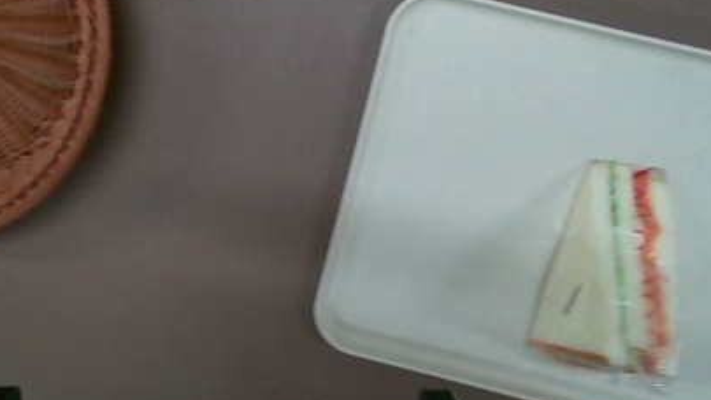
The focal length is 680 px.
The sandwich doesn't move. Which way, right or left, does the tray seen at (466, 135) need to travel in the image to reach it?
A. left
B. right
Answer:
B.
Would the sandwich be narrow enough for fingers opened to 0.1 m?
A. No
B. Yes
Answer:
B.
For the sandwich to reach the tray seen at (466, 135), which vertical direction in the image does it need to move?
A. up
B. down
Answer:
A.
